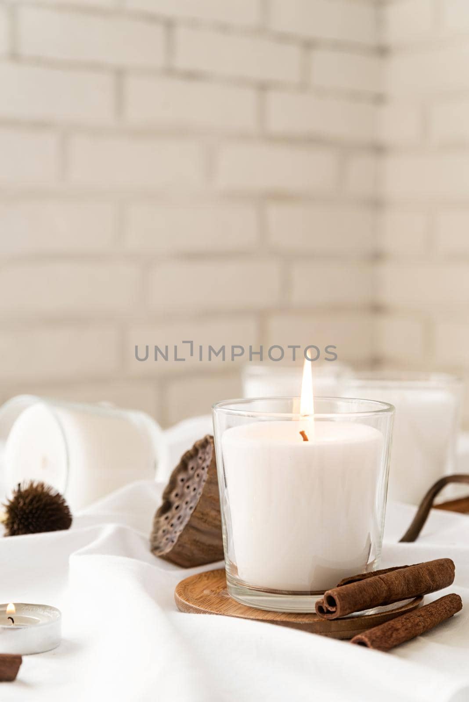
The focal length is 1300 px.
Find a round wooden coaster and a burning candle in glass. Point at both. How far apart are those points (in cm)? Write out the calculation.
Round wooden coaster: pixel (222, 603), depth ≈ 54.0 cm
Burning candle in glass: pixel (301, 494), depth ≈ 53.0 cm
Gap across the image ≈ 5.6 cm
Depth gap = 54.0 - 53.0 = 1.0 cm
Distance = √(gap across the image² + depth gap²) = √(5.6² + 1.0²) = 5.7 cm
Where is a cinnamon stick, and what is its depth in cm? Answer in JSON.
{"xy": [386, 589], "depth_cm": 51.7}
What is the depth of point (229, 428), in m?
0.55
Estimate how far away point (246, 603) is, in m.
0.54
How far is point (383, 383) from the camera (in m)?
0.80
